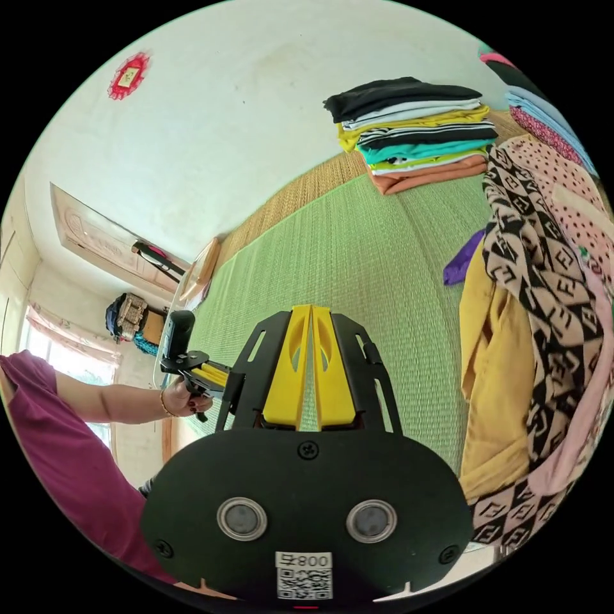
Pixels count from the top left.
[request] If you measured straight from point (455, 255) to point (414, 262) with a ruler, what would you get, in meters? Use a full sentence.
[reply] The estimated distance from point (414, 262) to point (455, 255) is 0.07 m.
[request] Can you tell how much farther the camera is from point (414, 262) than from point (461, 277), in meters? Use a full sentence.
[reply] The camera's distance to point (414, 262) is greater than its distance to point (461, 277) by 0.07 m.
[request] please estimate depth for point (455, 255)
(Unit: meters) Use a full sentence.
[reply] The camera sees point (455, 255) at a depth of 0.21 m.
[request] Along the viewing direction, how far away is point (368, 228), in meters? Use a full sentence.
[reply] The depth of point (368, 228) is 0.36 m.
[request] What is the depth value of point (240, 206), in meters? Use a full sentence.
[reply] The distance from the camera to point (240, 206) is 0.85 m.
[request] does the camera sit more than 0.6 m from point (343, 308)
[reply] no
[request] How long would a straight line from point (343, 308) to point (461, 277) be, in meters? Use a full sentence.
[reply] The real-world distance between point (343, 308) and point (461, 277) is approximately 0.20 m.
